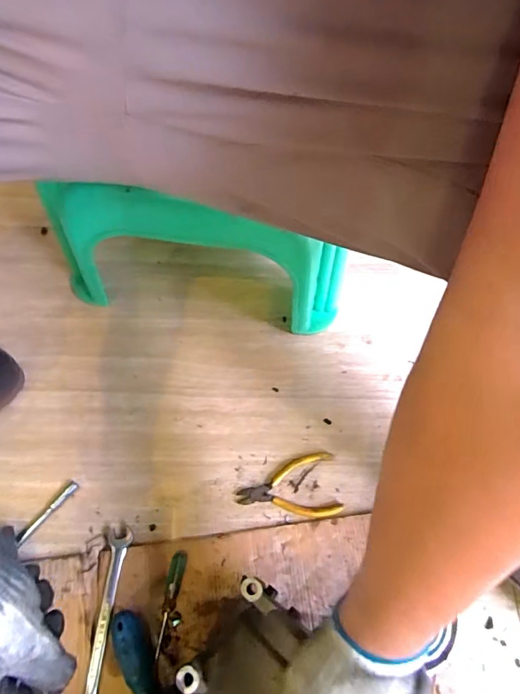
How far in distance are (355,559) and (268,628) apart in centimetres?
15.7

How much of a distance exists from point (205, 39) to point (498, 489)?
22.9 cm

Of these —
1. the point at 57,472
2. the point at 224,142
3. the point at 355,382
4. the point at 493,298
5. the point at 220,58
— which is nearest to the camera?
the point at 493,298

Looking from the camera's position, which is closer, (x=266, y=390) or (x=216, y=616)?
(x=216, y=616)

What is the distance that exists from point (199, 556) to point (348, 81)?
17.84 inches

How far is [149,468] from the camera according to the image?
514 millimetres

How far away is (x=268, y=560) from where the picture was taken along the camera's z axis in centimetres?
47.7

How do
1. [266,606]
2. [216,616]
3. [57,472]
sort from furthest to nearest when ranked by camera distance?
[57,472] > [216,616] > [266,606]

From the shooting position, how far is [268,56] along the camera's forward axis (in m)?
0.194

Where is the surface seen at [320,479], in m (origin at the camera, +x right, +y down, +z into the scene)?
(0.070, 0.155, 0.520)

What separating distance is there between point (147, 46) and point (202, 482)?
16.64 inches

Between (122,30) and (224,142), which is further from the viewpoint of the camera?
(224,142)

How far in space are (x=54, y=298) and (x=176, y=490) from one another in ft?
1.008

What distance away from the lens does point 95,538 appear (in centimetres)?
48.2

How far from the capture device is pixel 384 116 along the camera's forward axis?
0.642 ft

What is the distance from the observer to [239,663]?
13.50 inches

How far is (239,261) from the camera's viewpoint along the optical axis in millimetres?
639

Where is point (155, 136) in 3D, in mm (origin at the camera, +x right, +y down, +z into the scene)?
(-58, -117, 249)

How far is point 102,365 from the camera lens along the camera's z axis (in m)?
0.568

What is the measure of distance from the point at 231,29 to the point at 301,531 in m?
0.455

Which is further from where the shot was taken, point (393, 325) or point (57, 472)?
point (393, 325)

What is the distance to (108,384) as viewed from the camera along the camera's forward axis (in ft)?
1.825

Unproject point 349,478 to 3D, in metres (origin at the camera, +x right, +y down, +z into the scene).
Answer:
(0.104, 0.153, 0.519)
